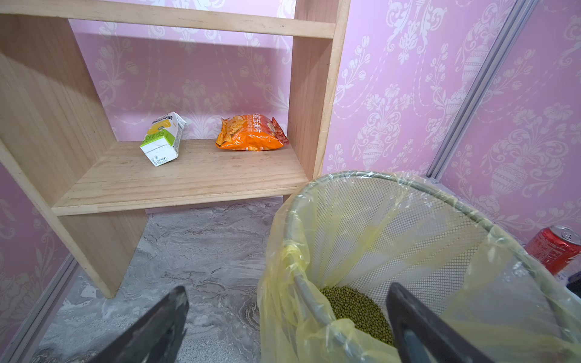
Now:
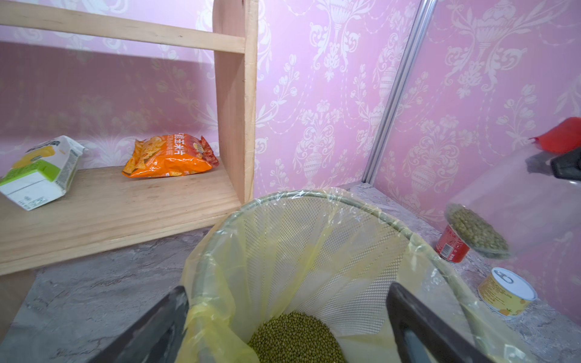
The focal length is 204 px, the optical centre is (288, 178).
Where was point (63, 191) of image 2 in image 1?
[176, 155]
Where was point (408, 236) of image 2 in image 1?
[488, 227]
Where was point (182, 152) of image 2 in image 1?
[260, 130]
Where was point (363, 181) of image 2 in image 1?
[428, 175]
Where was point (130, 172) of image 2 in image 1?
[220, 144]
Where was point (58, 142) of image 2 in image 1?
[171, 117]
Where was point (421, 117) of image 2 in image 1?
[516, 105]
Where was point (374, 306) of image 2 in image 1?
[435, 293]
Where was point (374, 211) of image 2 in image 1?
[449, 199]
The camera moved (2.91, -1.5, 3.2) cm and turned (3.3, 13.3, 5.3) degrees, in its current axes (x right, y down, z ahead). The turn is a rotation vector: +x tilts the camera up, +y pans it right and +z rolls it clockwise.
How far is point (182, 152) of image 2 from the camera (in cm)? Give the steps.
Match in image 1: (260, 130)
Lens distortion: small
Without the rotation = (260, 130) rotated by (-3.3, -13.3, -5.3) degrees = (206, 145)
Shift in x = 206 − 182 = 24 px
Pixels from centre = 206 − 288 = -82 px
Depth = (focal length × move right − pixels from centre × move ahead) / shift = (204 × 2.91 − (-82) × 3.2) / 24 = (593.64 − (-262.4)) / 24 = 856.04 / 24 = 35.7 cm
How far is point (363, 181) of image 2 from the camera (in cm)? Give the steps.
Match in image 1: (428, 175)
Lens distortion: small
Without the rotation = (428, 175) rotated by (-3.3, -13.3, -5.3) degrees = (367, 177)
Shift in x = 367 − 363 = 4 px, too small to triangulate
Depth ≈ 94.0 cm
